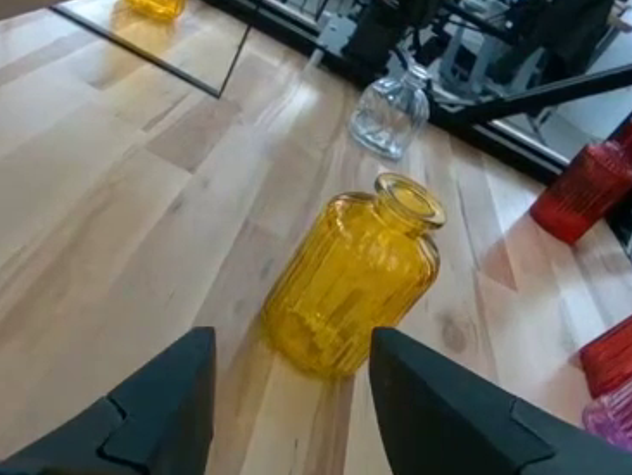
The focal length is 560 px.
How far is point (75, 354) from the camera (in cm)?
23.1
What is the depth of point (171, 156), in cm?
37.7
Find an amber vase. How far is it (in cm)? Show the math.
Position in the image: (360, 273)
Edge pixels: (289, 358), (423, 188)
Span in pixels = √((423 - 289)² + (358 - 188)²) = 216 px
True span ≈ 10.3 cm
Depth = focal length · true span / span in pixels = 560 · 10.3 / 216 = 26.7 cm
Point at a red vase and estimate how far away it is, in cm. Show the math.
Position in the image: (598, 178)
Edge pixels: (577, 157), (617, 197)
Span in pixels = √((617 - 577)² + (197 - 157)²) = 57 px
True span ≈ 5.4 cm
Depth = focal length · true span / span in pixels = 560 · 5.4 / 57 = 53.1 cm
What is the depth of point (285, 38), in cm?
68.9
